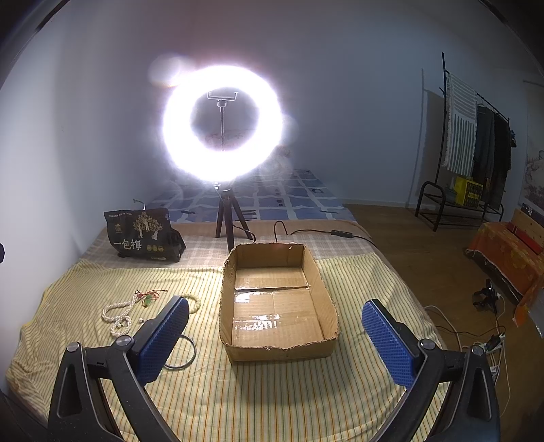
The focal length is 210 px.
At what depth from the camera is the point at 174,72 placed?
0.991 meters

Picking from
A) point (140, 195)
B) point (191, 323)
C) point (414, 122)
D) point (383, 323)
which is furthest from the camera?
point (414, 122)

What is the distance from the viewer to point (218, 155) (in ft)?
1.539

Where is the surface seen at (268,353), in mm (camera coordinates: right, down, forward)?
(-7, 160, 255)

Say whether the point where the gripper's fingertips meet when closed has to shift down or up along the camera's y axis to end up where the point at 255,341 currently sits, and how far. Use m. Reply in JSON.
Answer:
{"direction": "down", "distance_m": 0.137}

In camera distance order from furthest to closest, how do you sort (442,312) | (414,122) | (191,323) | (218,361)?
(414,122) → (442,312) → (191,323) → (218,361)

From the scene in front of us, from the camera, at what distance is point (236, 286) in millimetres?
434

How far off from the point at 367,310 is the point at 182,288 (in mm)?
421

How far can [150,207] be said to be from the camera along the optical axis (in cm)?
93.2

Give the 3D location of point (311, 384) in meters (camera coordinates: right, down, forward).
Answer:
(0.056, 0.220, 0.250)

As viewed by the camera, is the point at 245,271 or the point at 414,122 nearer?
the point at 245,271

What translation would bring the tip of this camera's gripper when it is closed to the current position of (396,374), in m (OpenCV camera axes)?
(0.050, 0.021, -0.068)

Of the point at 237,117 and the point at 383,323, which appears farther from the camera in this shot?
the point at 237,117

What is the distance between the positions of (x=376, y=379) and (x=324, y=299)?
0.570 feet

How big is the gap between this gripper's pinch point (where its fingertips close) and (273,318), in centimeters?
25.9

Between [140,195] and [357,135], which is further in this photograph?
[357,135]

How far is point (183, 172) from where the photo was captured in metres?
1.192

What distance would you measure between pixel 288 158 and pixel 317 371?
3.896 ft

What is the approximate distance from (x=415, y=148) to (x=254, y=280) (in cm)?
213.9

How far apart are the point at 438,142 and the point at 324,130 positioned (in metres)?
1.355

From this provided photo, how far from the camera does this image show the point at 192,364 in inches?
10.69

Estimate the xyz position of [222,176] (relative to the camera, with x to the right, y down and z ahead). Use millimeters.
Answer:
(-129, -151, 502)

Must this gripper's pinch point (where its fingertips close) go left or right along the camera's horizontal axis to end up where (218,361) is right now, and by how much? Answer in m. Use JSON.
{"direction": "left", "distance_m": 0.090}

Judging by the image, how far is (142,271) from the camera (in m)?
0.462

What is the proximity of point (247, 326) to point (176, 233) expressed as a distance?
0.315m

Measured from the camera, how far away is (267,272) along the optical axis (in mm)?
482

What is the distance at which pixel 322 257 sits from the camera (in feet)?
1.797
